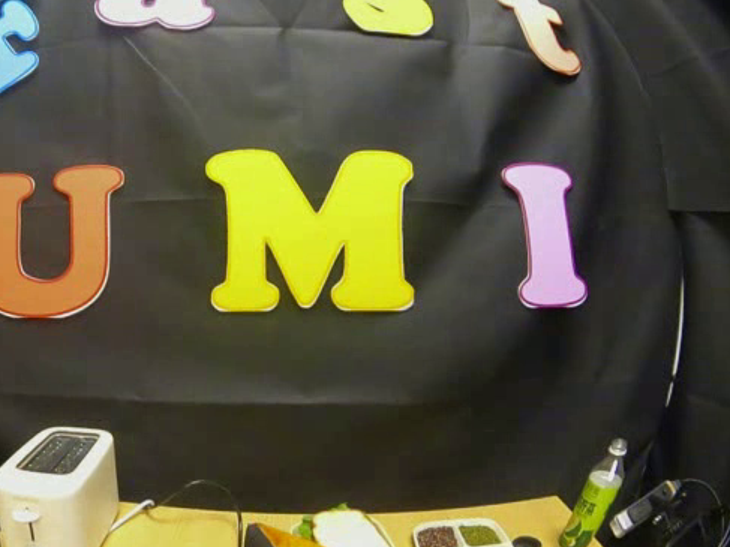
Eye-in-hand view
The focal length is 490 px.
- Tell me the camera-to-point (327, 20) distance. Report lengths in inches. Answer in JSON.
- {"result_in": 32.5}
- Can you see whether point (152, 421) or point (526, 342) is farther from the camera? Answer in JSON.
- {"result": "point (526, 342)"}
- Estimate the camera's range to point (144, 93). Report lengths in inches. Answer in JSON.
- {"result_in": 28.5}
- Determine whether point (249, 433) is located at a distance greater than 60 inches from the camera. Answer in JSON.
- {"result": false}
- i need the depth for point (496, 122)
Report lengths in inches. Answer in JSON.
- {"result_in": 34.9}
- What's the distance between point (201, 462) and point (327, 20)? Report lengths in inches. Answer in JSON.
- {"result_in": 37.2}
